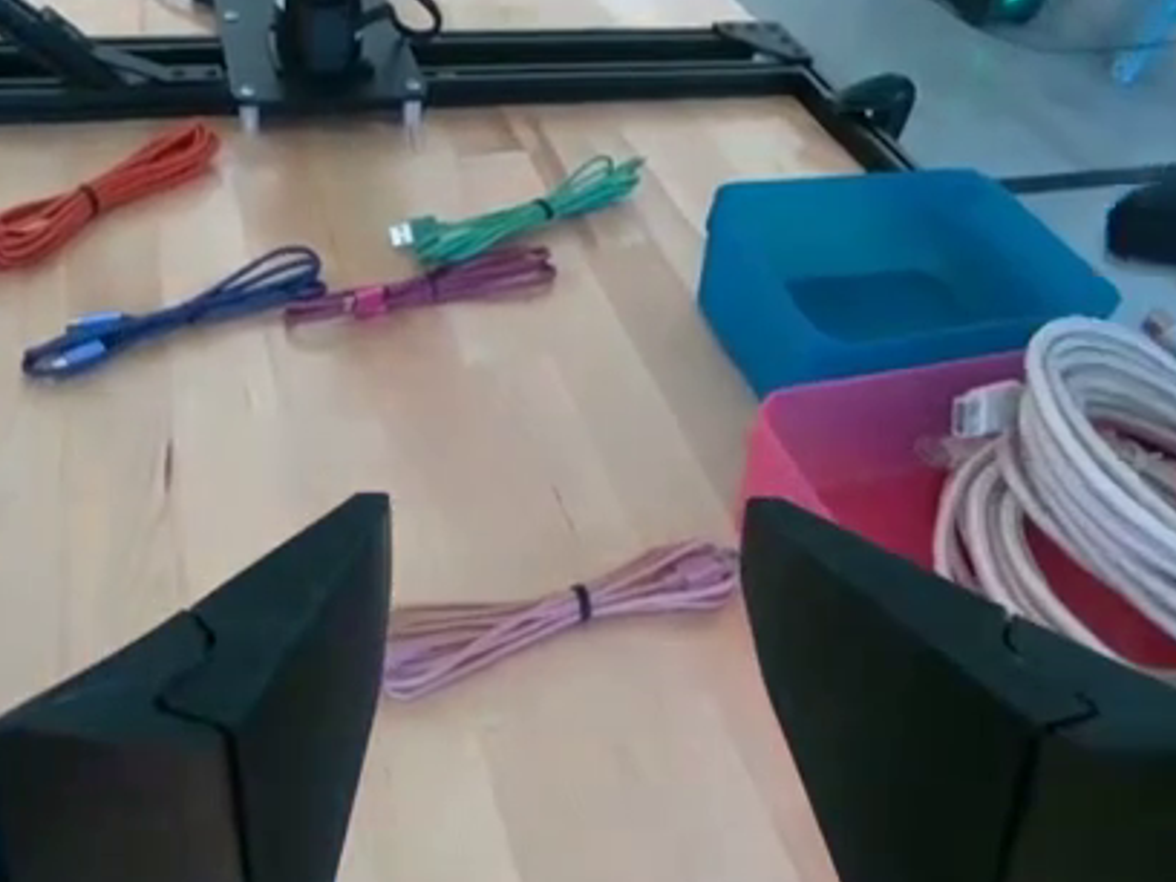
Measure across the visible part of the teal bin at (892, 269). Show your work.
Physical size ≈ 20.1 cm
Edges: (698, 299), (1052, 233)
Size in the image = √((1052 − 698)² + (299 − 233)²) = 360 px
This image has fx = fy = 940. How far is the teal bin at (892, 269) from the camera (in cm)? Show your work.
Depth = focal length × physical size ÷ size in the image = 940 × 20.1 ÷ 360 = 52.5 cm
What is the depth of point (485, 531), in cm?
40.4
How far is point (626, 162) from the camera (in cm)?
59.8
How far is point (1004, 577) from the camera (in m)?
0.353
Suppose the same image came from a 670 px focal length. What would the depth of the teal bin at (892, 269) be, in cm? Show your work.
Depth = focal length × physical size ÷ size in the image = 670 × 20.1 ÷ 360 = 37.4 cm
